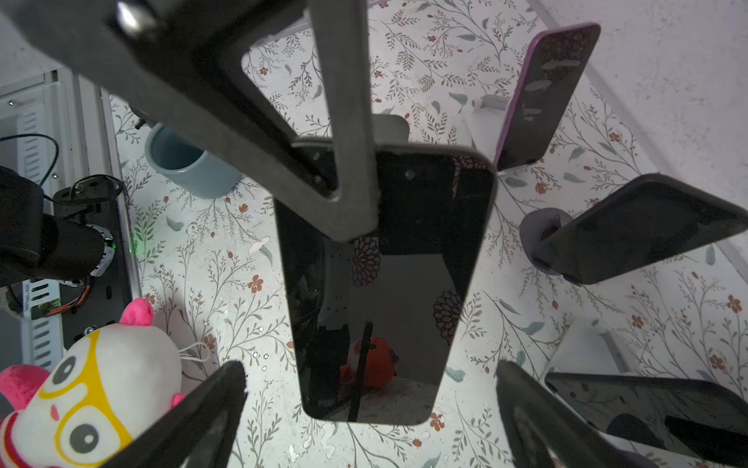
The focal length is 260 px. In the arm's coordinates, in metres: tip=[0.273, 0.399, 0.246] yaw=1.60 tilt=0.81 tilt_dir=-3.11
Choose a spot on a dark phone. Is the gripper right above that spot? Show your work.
Dark phone: at (658, 218)
Where the gripper would land: (369, 365)
Offset right in the picture ≈ 0.219 m
Offset up in the picture ≈ 0.086 m
Picture right, in the arm's axes = (cos(yaw), sin(yaw)) = (cos(1.60), sin(1.60)) = (-0.029, 1.000)
Picture up, in the arm's axes = (-sin(yaw), cos(yaw)) = (-1.000, -0.029)
Move = offset right · picture right + offset up · picture up = 0.219 · (-0.029, 1.000) + 0.086 · (-1.000, -0.029) = (-0.092, 0.217) m
New position = tip + move = (0.273, 0.399) + (-0.092, 0.217) = (0.181, 0.616) m
Distance to move = √((-0.092)² + 0.217²) = 0.236 m
Lined up (within 0.02 m)? 0.236 ≥ 0.02, so no
